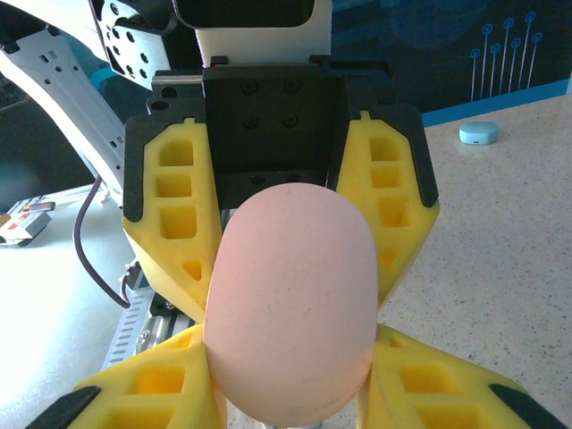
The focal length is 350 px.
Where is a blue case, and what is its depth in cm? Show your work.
Position in the image: (479, 133)
Endpoints: (478, 121), (478, 144)
Span in the image = 144 - 121 = 23 px
Physical span ≈ 4.1 cm
Distance from the camera = focal length * physical span / span in the image = 350 * 4.1 / 23 = 62.4 cm
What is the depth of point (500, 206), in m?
0.48
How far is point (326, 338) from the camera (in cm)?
7.5
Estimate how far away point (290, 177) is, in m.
0.16
